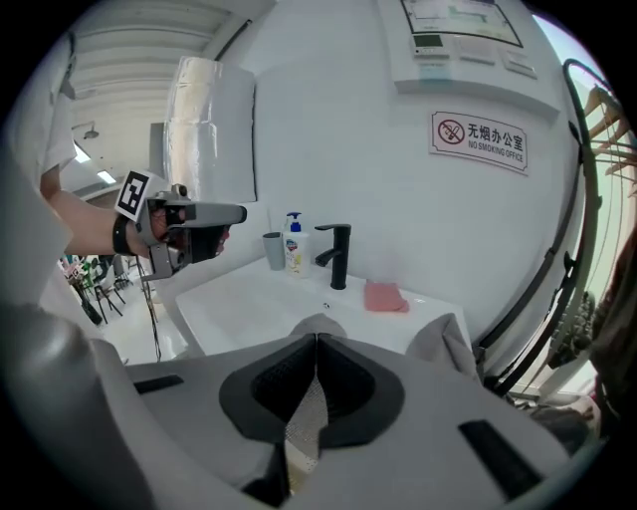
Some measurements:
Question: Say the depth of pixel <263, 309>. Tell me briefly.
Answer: Pixel <263, 309> has a depth from the camera of 361 millimeters.

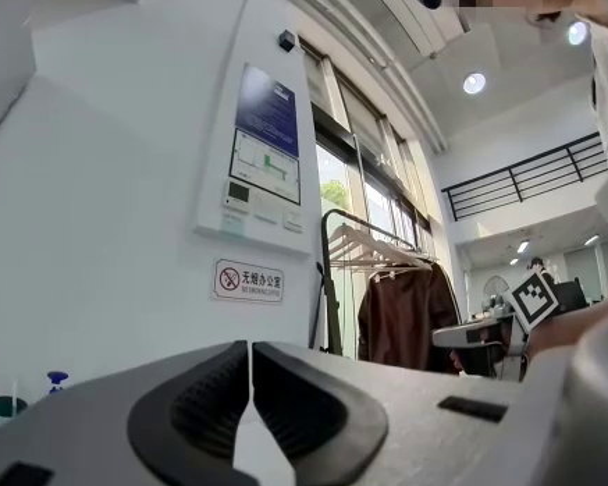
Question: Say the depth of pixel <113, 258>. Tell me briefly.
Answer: Pixel <113, 258> has a depth from the camera of 346 millimeters.

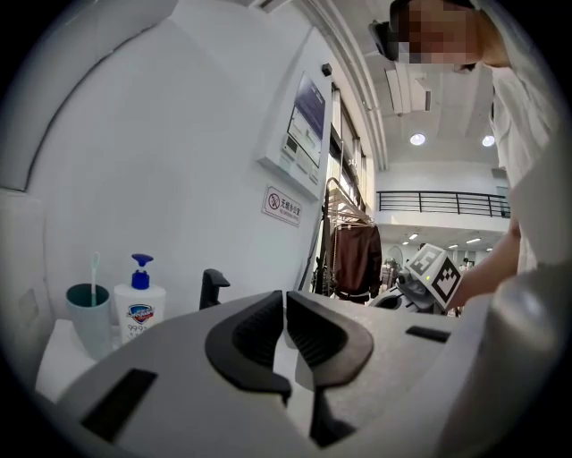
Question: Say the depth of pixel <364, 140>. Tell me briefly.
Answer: Pixel <364, 140> has a depth from the camera of 3563 millimeters.

